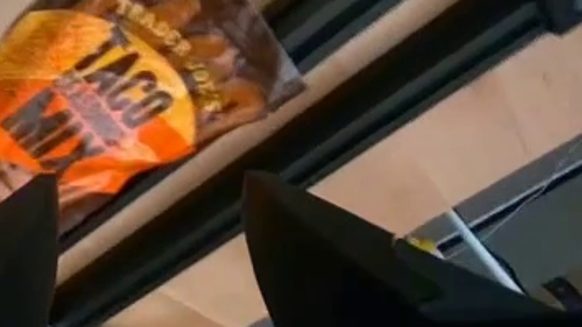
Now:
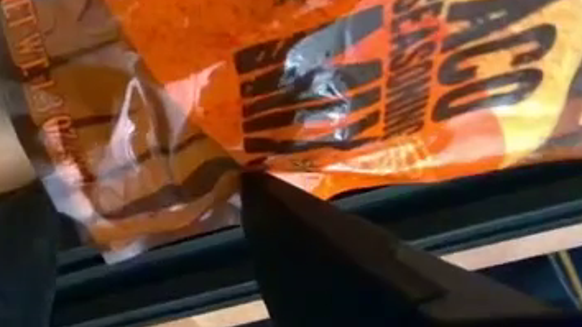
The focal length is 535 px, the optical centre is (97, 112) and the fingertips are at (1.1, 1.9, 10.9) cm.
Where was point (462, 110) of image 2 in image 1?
[142, 119]
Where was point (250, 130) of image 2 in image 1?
[36, 157]
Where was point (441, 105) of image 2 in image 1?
[127, 119]
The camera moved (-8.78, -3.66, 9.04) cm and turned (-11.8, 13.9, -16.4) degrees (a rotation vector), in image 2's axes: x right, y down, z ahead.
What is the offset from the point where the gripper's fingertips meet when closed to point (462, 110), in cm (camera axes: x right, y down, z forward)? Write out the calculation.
Same point in image 1: (142, 119)
Lens distortion: small
Without the rotation = (142, 119) rotated by (11.8, -13.9, 16.4) degrees = (25, 2)
Shift in x = 25 - 462 = -437 px
Pixels from centre = 25 - 97 = -72 px
Depth = (focal length * move right - pixels from centre * move ahead) / shift = (535 * (-8.78) - (-72) * 9.04) / (-437) = (-4697.3 - (-650.88)) / (-437) = -4046.42 / (-437) = 9.3 cm
Right of the camera = (x - centre x) * depth / focal length = (462 - 97) * 9.3 / 535 = 6.3 cm
Down from the camera = (y - centre y) * depth / focal length = (110 - 112) * 9.3 / 535 = 0.0 cm
Offset = (right, down, depth) - fingertips = (6.3, 0.0, 9.3) - (1.1, 1.9, 10.9) = (5.2, -1.9, -1.6) cm
Is that point where the fingertips would close? no
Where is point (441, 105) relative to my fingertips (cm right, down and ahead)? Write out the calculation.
Same point in image 1: (127, 119)
Lens distortion: small
Without the rotation = (127, 119) rotated by (11.8, -13.9, 16.4) degrees = (10, -3)
Shift in x = 10 - 441 = -431 px
Pixels from centre = 10 - 97 = -87 px
Depth = (focal length * move right - pixels from centre * move ahead) / shift = (535 * (-8.78) - (-87) * 9.04) / (-431) = (-4697.3 - (-786.48)) / (-431) = -3910.82 / (-431) = 9.1 cm
Right of the camera = (x - centre x) * depth / focal length = (441 - 97) * 9.1 / 535 = 5.9 cm
Down from the camera = (y - centre y) * depth / focal length = (105 - 112) * 9.1 / 535 = -0.1 cm
Offset = (right, down, depth) - fingertips = (5.9, -0.1, 9.1) - (1.1, 1.9, 10.9) = (4.8, -2.0, -1.8) cm
Is that point where the fingertips would close? no
